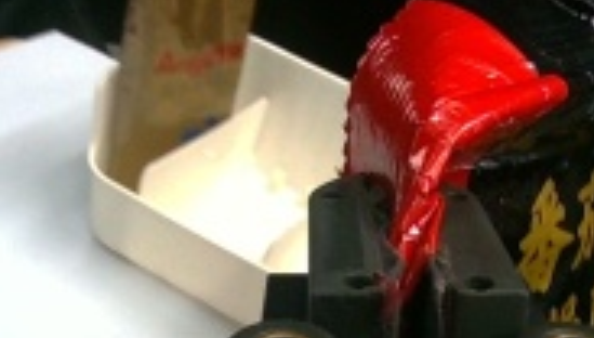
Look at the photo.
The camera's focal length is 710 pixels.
Query: From where the camera is, is the surface at (131, 333) the more distant one compared to the packet at pixel (540, 69)?
[A] Yes
[B] No
Result: A
Query: Work out how far the packet at pixel (540, 69) is from the surface at (27, 167).
[A] 23.2 cm
[B] 37.2 cm
[C] 95.6 cm
[D] 59.7 cm
Result: B
Query: How far away from the viewer does the surface at (76, 164) sit?
[A] 25.7 cm
[B] 44.1 cm
[C] 15.0 cm
[D] 75.6 cm
Result: B
